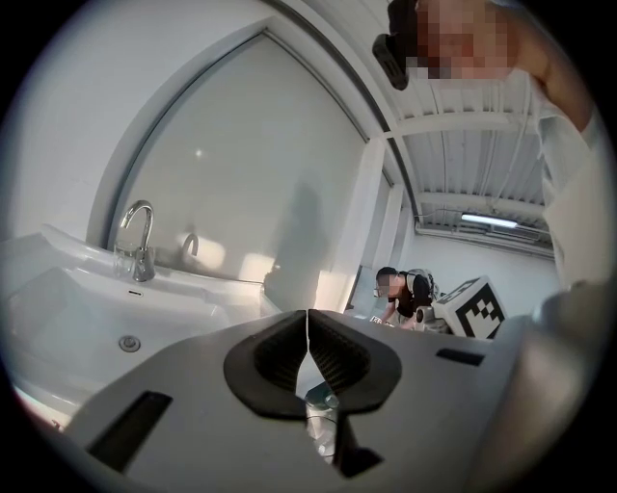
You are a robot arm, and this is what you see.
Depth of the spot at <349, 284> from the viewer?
~1232 millimetres
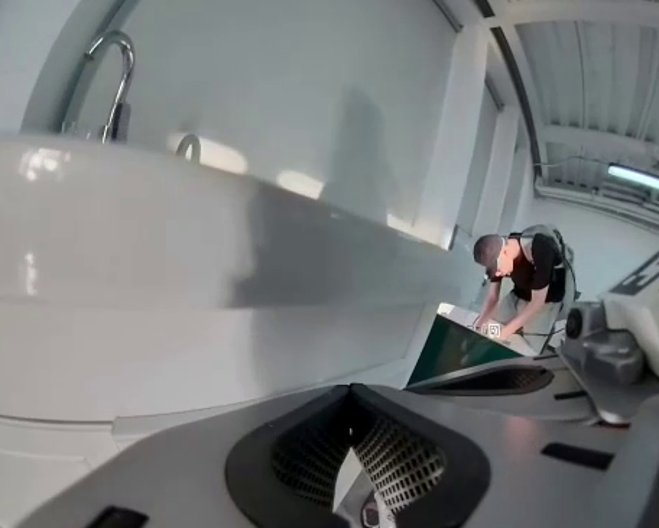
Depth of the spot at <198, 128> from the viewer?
~533 millimetres
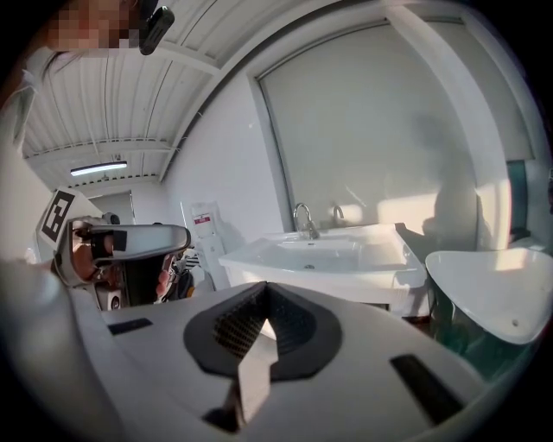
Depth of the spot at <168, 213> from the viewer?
~3485 millimetres
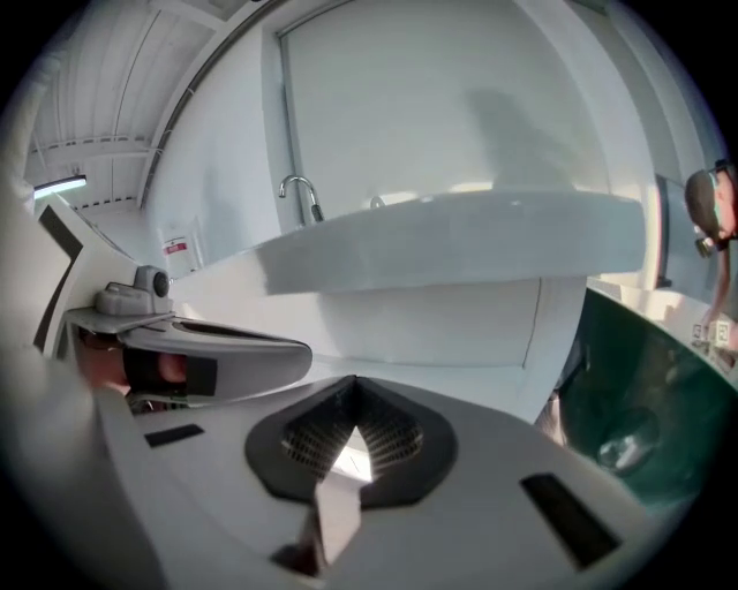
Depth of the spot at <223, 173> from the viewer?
~643 millimetres
